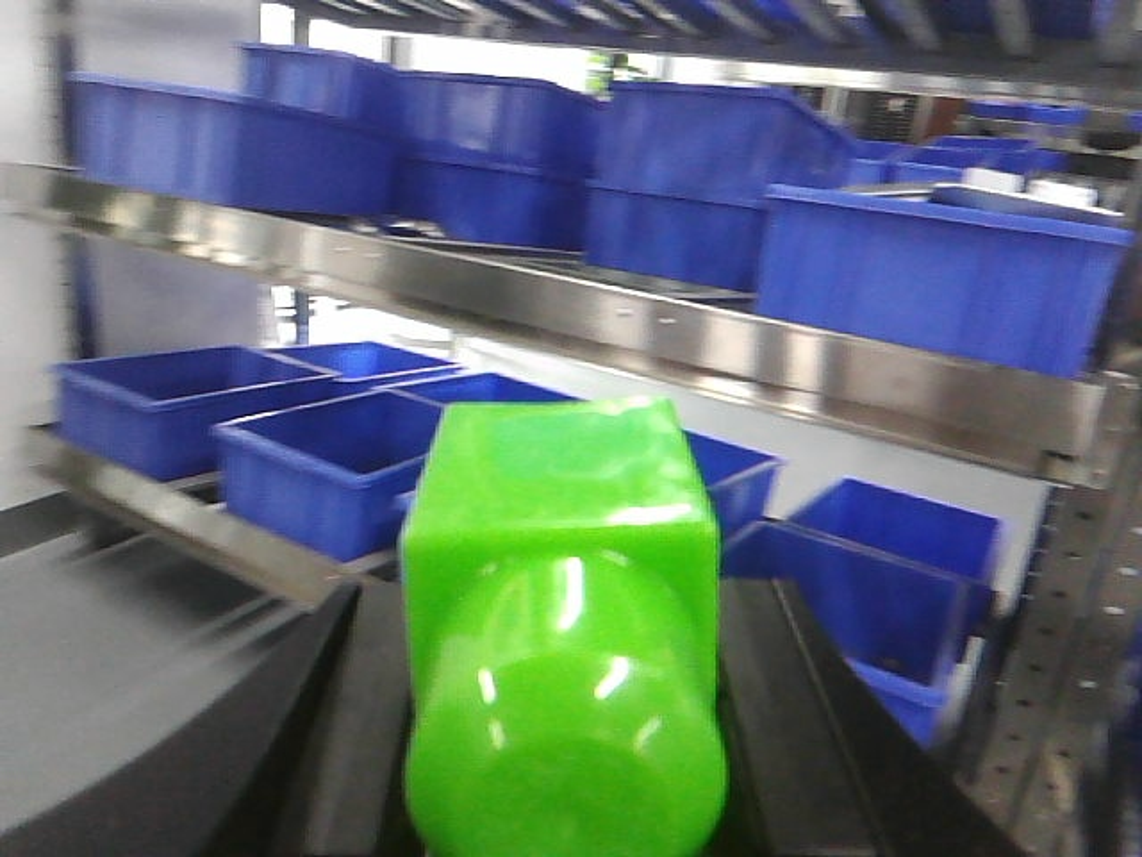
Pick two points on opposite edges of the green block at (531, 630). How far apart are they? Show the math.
Real span ≈ 3.1 cm
Edge pixels: (407, 633), (718, 626)
Span in pixels = √((718 − 407)² + (633 − 626)²) = 311 px
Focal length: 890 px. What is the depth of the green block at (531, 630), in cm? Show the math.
Depth = focal length × real span ÷ span in pixels = 890 × 3.1 ÷ 311 = 8.9 cm
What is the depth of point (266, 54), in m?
1.717
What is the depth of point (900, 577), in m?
1.335
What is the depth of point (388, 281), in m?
1.243
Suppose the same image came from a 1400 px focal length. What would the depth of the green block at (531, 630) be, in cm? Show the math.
Depth = focal length × real span ÷ span in pixels = 1400 × 3.1 ÷ 311 = 14.0 cm
